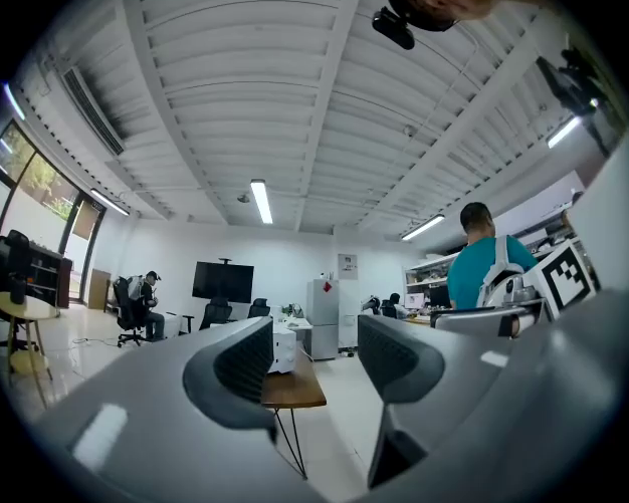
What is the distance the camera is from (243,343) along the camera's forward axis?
0.060 m

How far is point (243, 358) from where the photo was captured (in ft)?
0.196

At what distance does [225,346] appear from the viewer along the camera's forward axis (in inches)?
2.02

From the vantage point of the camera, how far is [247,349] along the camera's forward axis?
0.206ft

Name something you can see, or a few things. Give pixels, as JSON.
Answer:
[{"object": "microwave", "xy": [284, 350]}]

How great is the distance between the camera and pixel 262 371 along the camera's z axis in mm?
72

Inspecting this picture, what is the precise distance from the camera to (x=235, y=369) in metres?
0.054

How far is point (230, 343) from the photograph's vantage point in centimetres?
5.4

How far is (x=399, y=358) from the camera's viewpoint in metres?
0.055
